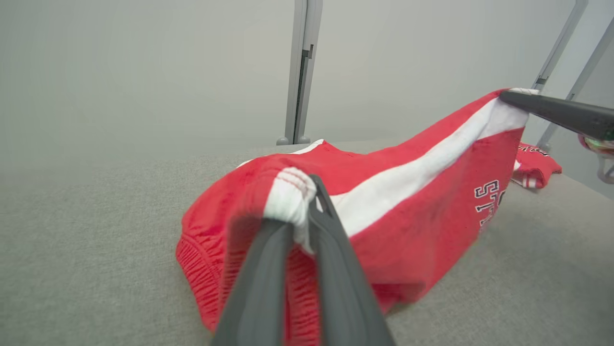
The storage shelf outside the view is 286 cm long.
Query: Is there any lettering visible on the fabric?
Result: Yes, there is lettering.
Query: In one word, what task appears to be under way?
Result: Folding
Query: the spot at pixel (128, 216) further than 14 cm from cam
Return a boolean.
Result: True
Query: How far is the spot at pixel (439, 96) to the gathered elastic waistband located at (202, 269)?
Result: Approx. 93.9 cm
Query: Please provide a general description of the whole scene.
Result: A red and white garment with dark lettering is held by dark gripper jaws above a grey surface, with one part lifted at the right. Another piece of red and white fabric lies further back at the right. Metal posts stand in front of a plain, pale backdrop.
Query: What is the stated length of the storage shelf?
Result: 286 cm
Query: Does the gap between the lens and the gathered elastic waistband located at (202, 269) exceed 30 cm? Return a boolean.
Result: False
